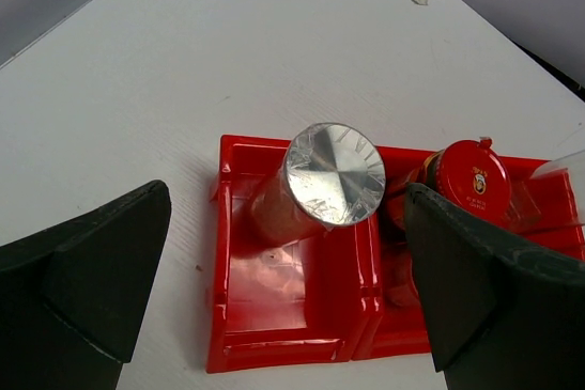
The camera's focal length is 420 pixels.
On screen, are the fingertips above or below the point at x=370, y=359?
Above.
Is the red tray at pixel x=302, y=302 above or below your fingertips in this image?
Below.
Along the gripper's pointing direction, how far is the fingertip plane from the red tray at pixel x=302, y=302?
48 millimeters.
